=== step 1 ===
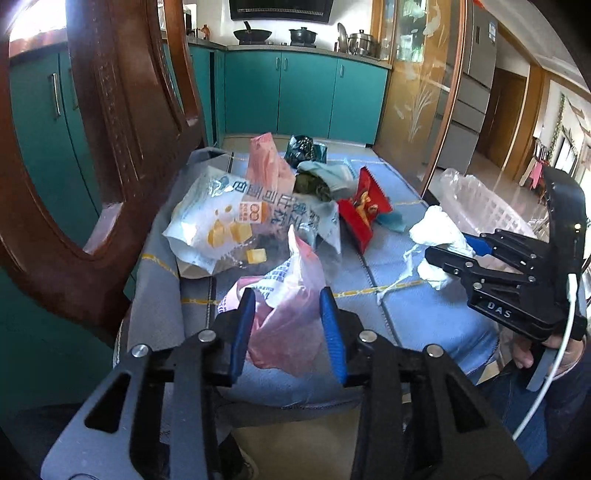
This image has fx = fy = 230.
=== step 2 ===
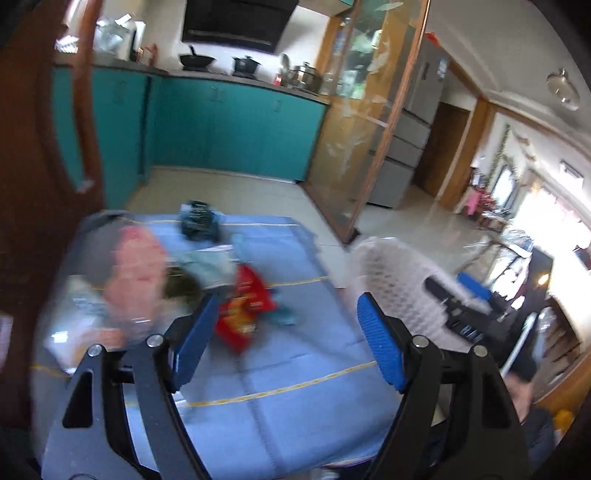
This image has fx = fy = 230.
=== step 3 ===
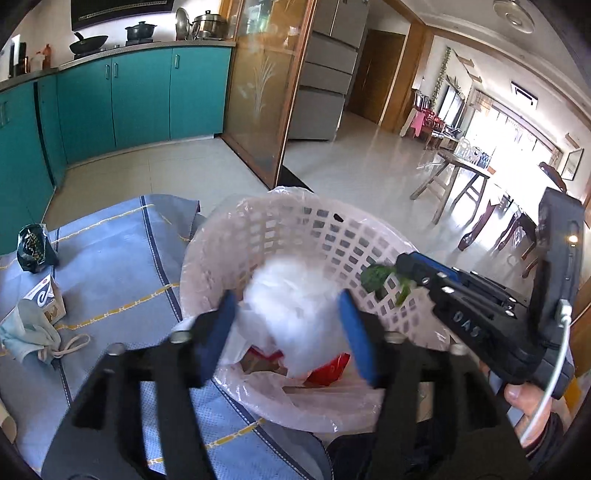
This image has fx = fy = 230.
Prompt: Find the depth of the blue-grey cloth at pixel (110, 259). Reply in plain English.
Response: The blue-grey cloth at pixel (110, 259) lies at roughly 219mm from the camera.

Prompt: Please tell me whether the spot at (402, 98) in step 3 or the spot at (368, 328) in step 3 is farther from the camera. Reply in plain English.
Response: As for the spot at (402, 98) in step 3 and the spot at (368, 328) in step 3, the farther away is the spot at (402, 98) in step 3.

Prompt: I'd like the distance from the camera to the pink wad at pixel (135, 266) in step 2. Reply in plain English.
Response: The depth of the pink wad at pixel (135, 266) in step 2 is 178mm.

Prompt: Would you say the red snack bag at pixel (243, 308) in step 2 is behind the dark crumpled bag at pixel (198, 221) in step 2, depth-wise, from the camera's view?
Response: no

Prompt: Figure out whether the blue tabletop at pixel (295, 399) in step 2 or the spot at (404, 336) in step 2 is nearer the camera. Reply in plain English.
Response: Comparing the spot at (404, 336) in step 2 with the blue tabletop at pixel (295, 399) in step 2, the nearer to the camera is the spot at (404, 336) in step 2.

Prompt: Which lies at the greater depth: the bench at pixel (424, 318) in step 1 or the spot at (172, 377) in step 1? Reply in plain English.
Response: Between the bench at pixel (424, 318) in step 1 and the spot at (172, 377) in step 1, the object deeper in the scene is the bench at pixel (424, 318) in step 1.

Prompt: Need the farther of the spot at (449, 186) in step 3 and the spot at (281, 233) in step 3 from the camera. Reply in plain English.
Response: As for the spot at (449, 186) in step 3 and the spot at (281, 233) in step 3, the farther away is the spot at (449, 186) in step 3.

